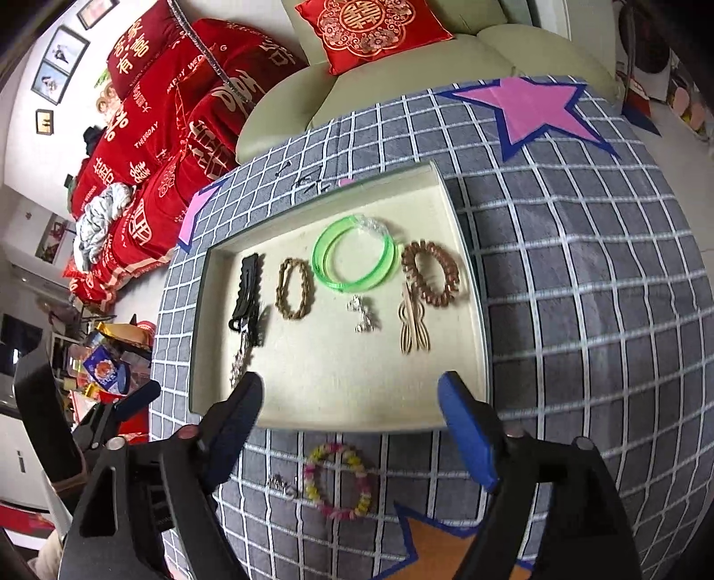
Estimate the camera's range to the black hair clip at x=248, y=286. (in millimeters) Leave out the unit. 298
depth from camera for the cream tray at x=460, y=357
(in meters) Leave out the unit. 0.185
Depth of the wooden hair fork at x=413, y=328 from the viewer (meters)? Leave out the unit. 0.206
